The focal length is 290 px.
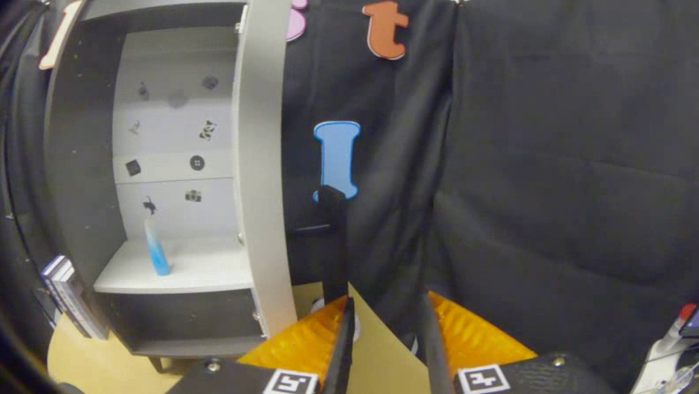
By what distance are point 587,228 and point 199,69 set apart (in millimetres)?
1122

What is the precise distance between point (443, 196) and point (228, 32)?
38.81 inches

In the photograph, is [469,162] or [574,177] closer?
[574,177]

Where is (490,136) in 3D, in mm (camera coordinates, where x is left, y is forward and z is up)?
(-467, 866, 232)

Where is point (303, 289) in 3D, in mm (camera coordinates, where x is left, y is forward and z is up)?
(189, 1073, -412)

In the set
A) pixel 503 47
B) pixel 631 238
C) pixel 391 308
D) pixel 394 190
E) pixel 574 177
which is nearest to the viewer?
pixel 631 238

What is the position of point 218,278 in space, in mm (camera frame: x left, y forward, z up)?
(246, 479, -173)

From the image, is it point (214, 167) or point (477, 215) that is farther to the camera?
point (477, 215)

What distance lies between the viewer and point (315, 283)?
113.9cm

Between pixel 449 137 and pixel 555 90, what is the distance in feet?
1.606

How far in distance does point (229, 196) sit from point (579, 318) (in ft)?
3.491

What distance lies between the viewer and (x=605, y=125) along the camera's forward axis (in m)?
0.501

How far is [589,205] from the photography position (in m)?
0.572

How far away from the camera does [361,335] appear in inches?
29.54

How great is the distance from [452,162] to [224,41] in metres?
0.910

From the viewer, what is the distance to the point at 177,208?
0.642m

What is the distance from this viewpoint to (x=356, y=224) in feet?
3.767

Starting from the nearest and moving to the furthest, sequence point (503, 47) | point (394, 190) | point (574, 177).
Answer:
1. point (574, 177)
2. point (503, 47)
3. point (394, 190)

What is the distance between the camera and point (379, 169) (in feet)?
3.609

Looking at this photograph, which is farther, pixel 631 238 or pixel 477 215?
pixel 477 215

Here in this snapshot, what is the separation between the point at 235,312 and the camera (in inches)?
25.01

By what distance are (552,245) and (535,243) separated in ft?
0.197

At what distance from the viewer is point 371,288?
1270 mm
